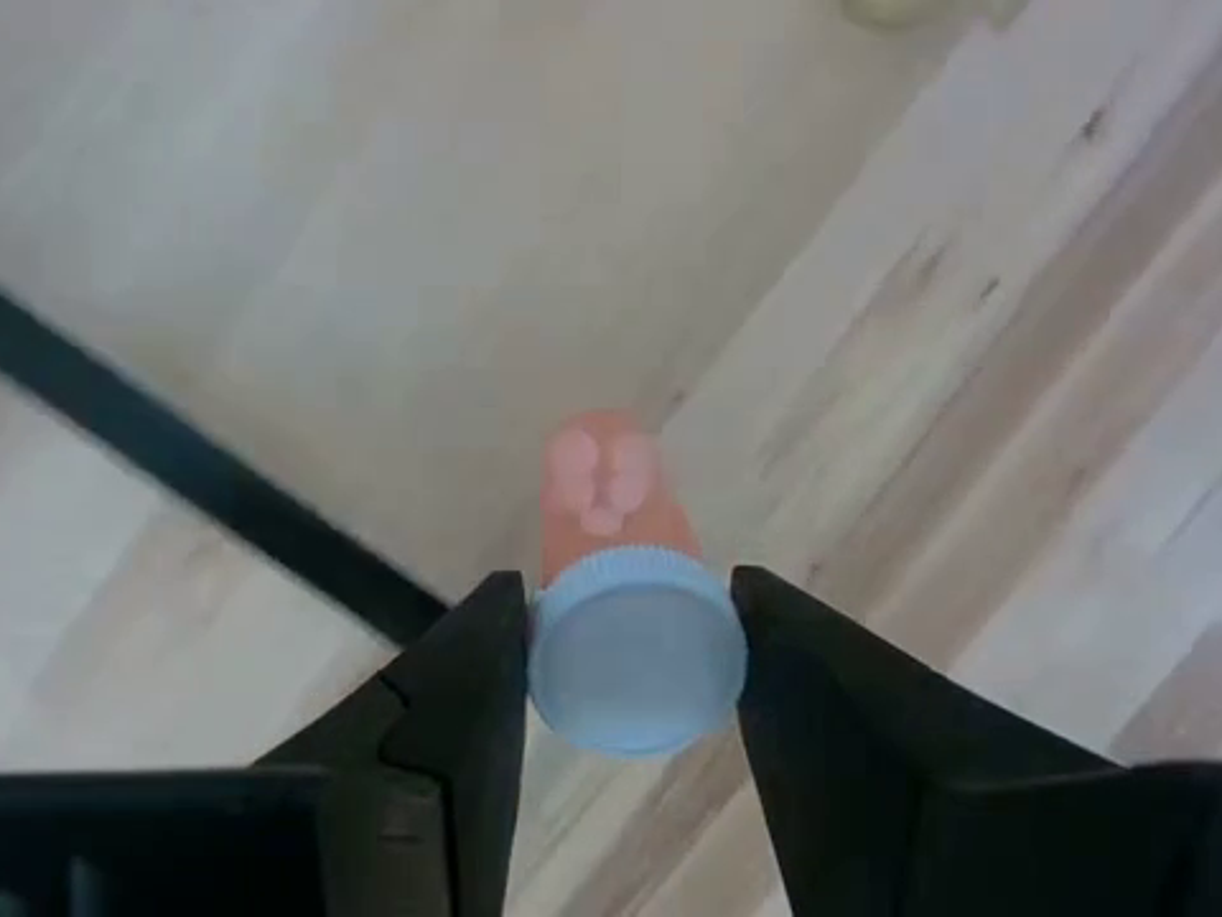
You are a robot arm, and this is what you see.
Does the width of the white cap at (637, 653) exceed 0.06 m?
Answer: no
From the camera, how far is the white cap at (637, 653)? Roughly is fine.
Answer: 0.09 m
